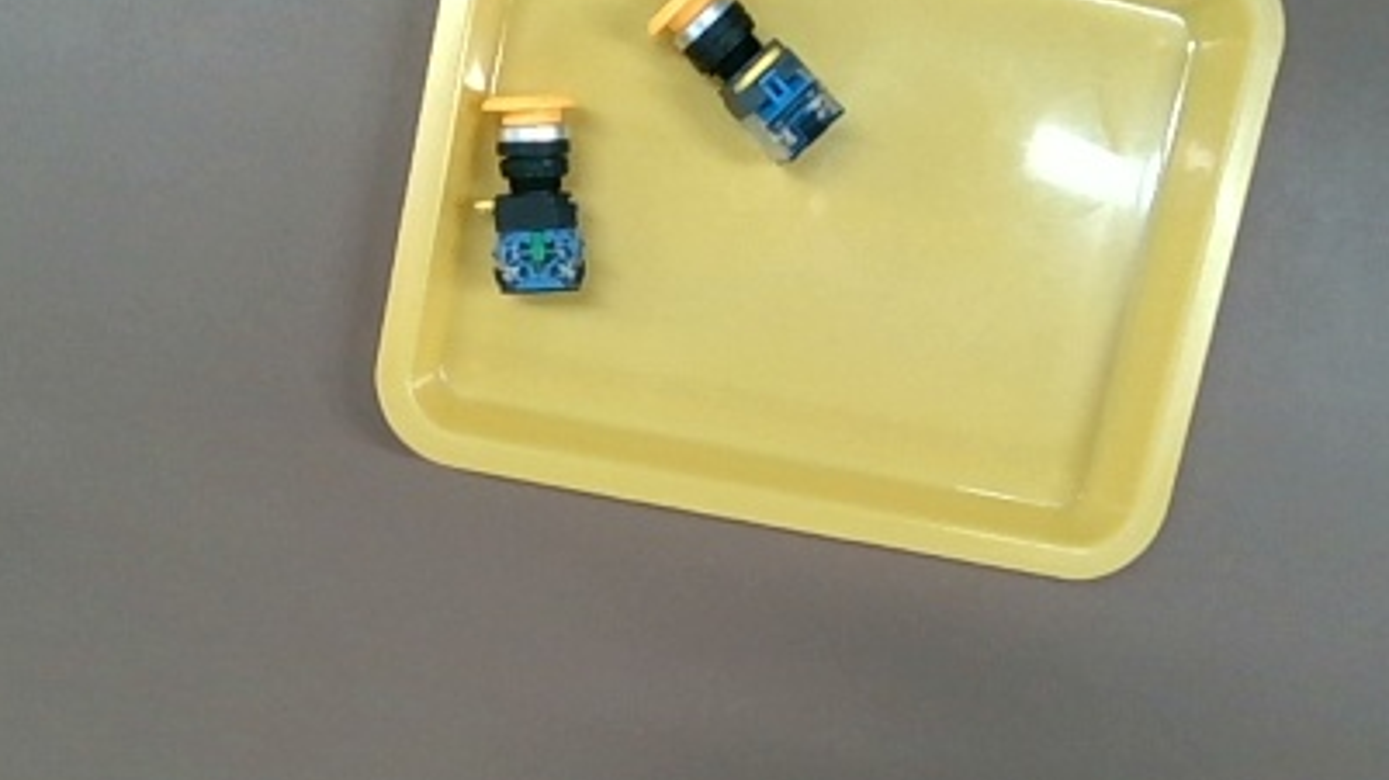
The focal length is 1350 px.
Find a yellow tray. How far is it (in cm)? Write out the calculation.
Pixel: (919, 338)
Edges: (422, 114), (1226, 280)
Apparent size = sqrt((1226 - 422)**2 + (280 - 114)**2) = 821 px
True size ~ 33.2 cm
Depth = focal length * true size / apparent size = 1350 * 33.2 / 821 = 54.6 cm
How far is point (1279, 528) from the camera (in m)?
0.589
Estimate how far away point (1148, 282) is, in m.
0.567
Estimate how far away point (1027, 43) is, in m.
0.555
